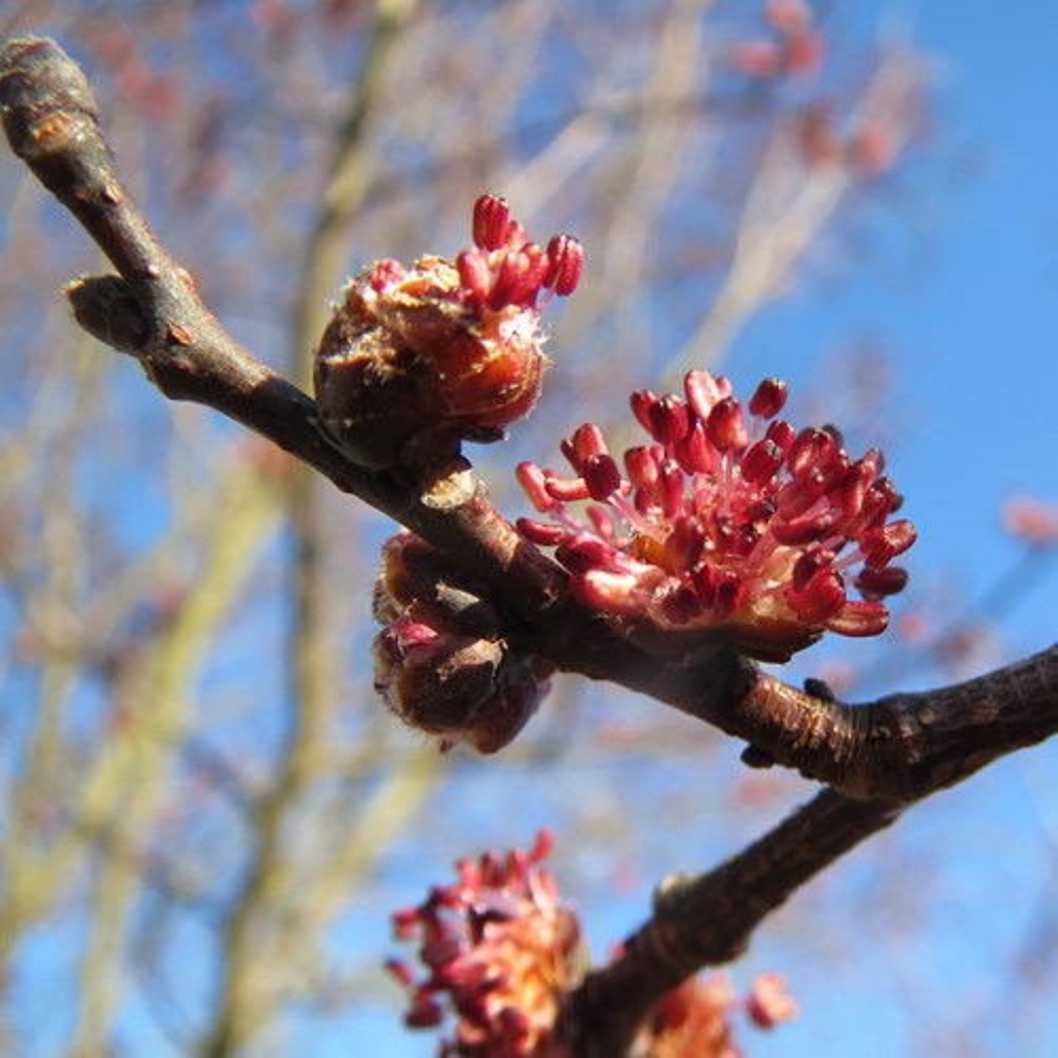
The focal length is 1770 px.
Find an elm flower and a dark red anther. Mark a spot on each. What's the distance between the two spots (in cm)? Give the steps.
Elm flower: at (726, 523), depth ≈ 5.2 cm
Dark red anther: at (860, 618), depth ≈ 5.3 cm
Offset across the image ≈ 0.5 cm
Depth offset = 5.3 − 5.2 = 0.1 cm
Straight-line distance = √(offset across the image² + depth offset²) = √(0.5² + 0.1²) = 0.5 cm
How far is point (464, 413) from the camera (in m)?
0.049
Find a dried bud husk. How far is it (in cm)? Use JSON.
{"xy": [422, 367], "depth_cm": 4.8}
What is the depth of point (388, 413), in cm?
4.7
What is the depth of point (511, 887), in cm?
6.8
